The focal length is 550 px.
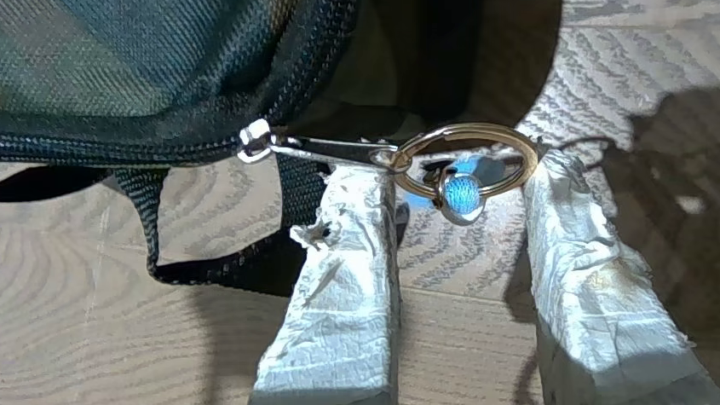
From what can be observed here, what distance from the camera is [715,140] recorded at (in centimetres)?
22.3

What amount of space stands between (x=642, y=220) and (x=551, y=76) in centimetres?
7.7

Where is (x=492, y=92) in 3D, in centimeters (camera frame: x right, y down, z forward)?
(6.3, -5.2, 25.6)

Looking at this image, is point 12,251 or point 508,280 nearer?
point 508,280

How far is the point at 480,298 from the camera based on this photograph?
27.2cm

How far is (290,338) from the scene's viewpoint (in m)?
0.081

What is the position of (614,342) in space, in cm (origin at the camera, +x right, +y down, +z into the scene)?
(3.6, 2.0, 7.5)

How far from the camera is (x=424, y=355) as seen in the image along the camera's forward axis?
28.6 centimetres

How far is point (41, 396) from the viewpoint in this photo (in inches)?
15.56

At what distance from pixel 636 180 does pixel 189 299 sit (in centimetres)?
25.6

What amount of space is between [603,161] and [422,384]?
14.6 cm

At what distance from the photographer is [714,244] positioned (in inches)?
8.97

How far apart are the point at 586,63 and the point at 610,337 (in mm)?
195

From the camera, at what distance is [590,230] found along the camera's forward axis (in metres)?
0.094

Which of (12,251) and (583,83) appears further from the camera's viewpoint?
(12,251)

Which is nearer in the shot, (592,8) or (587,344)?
(587,344)

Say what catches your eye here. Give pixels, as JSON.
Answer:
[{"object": "brass ring", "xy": [462, 159]}]

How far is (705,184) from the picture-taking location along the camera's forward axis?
0.744 ft
